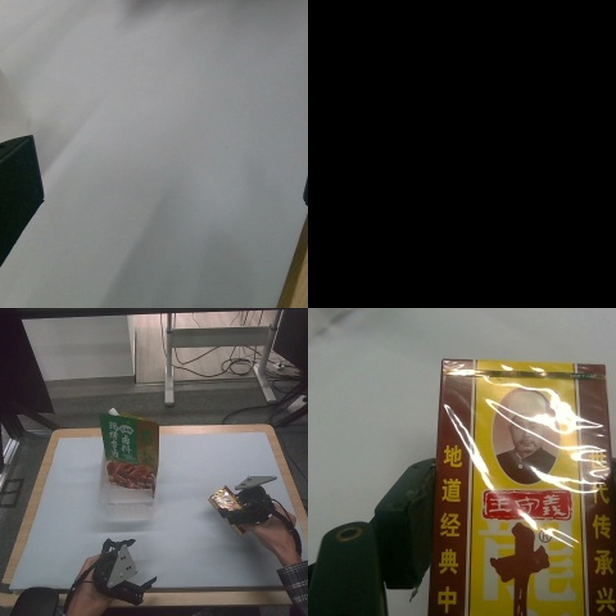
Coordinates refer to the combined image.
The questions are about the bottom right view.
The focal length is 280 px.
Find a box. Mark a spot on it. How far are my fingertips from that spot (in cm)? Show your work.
Where the fingertips would meet: pixel (519, 477), depth ~ 11.2 cm
Box: pixel (524, 494), depth ~ 8.5 cm
Forward = object depth - fingertip depth = 8.5 - 11.2 = -2.7 cm
Right of the fingertips ~ -0.1 cm
Down from the fingertips ~ 0.3 cm
Straight-line distance = sqrt(forward**2 + right**2 + down**2) = sqrt((-2.7)**2 + (-0.1)**2 + 0.3**2) = 2.7 cm
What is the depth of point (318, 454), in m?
0.17
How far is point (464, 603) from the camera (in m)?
0.08
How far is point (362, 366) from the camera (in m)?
0.19
